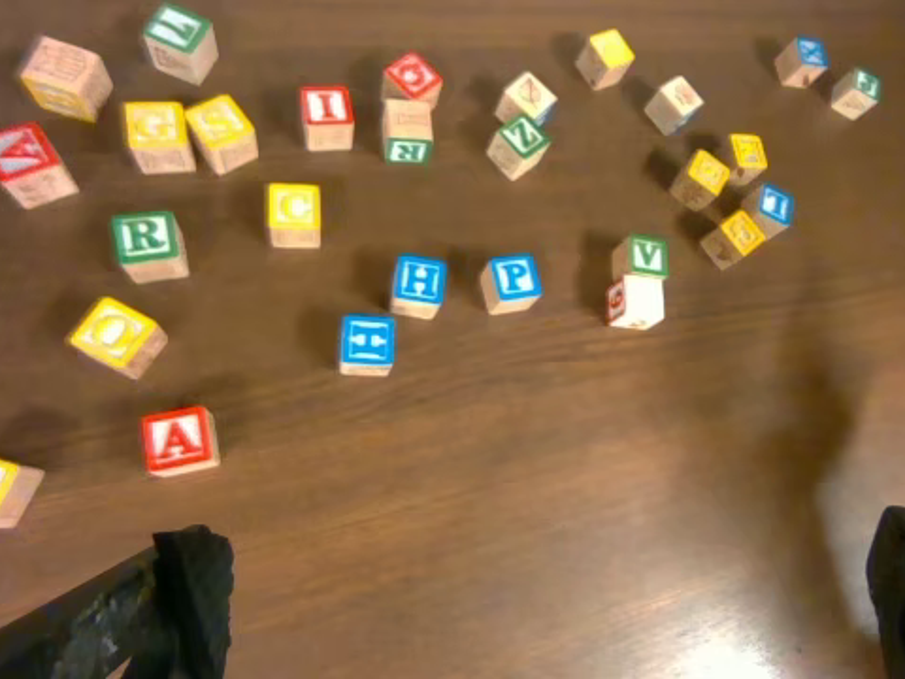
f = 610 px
distance gripper fingertips→the cube seen at (66, 82)?
Answer:
about 16.4 inches
sideways move needed to align with the block seen at (21, 157)?
Answer:
left by 11.1 inches
What forward advance puts the fingertips level with the block seen at (21, 157)?
Answer:
about 10.8 inches
Determine the vertical component, in the gripper camera image, of the block seen at (21, 157)'s offset from the gripper's pointing line.
Answer:
up by 0.6 inches
